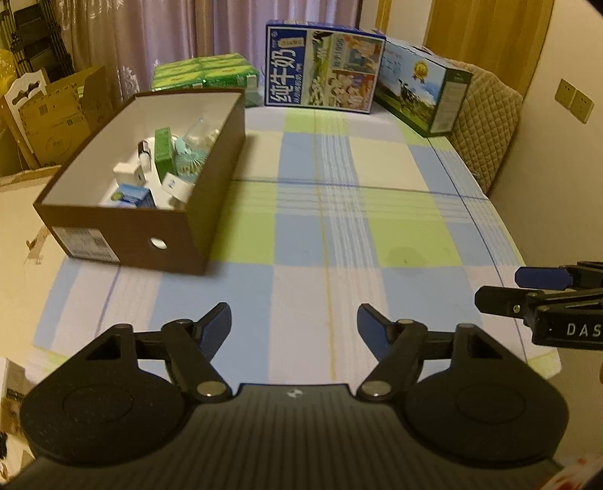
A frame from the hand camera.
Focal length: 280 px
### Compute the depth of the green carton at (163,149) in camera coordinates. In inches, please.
16.9 inches

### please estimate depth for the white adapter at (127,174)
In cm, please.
41.7 centimeters

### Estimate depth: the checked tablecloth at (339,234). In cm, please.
41.2 centimeters

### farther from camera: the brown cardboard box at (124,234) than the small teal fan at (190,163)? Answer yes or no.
no

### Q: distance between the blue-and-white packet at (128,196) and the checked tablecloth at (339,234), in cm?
32.8 centimeters

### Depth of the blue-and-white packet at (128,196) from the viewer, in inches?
14.7 inches

